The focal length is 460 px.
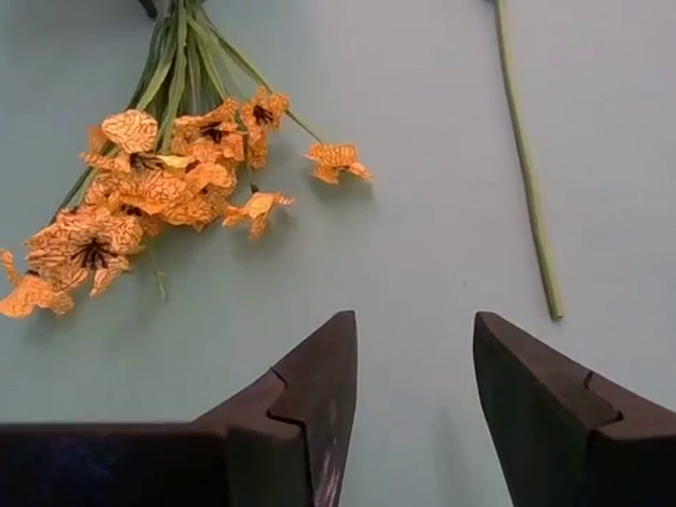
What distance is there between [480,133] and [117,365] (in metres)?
0.188

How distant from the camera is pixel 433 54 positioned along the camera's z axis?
241 mm

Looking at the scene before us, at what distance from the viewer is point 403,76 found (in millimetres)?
237

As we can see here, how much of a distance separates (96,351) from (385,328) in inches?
4.75

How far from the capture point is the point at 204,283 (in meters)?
0.202

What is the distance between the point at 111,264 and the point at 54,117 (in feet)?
0.523

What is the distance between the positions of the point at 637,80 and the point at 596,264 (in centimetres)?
10.4

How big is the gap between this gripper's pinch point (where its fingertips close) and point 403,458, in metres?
0.068

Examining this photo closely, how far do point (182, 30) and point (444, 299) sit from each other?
199mm

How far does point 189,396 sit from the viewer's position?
7.04 inches

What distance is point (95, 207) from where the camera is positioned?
7.32 inches

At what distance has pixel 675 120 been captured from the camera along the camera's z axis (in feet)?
0.629

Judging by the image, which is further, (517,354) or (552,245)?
(552,245)

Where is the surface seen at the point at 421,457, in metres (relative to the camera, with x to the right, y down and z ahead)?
(0.029, 0.069, 0.152)

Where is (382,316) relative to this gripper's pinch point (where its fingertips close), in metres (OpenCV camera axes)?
(-0.002, 0.006, 0.070)

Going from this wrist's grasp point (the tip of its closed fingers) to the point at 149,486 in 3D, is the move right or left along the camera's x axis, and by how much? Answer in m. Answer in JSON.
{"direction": "left", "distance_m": 0.034}

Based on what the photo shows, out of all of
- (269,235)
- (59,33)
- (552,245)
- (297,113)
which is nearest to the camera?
(552,245)

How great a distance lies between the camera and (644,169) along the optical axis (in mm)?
183

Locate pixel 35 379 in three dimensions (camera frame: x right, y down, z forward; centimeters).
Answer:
(-12.3, 5.2, 19.6)

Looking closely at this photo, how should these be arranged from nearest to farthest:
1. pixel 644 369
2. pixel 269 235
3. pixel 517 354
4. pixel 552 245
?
1. pixel 517 354
2. pixel 644 369
3. pixel 552 245
4. pixel 269 235

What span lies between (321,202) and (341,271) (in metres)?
0.037

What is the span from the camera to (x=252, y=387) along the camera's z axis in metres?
0.069

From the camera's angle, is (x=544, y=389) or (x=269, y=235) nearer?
(x=544, y=389)

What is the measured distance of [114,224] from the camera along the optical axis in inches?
6.67

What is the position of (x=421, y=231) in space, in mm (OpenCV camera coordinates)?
(36, -9, 192)

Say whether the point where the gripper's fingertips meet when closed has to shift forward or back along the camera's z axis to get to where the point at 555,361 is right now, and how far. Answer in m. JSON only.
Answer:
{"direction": "back", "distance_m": 0.032}
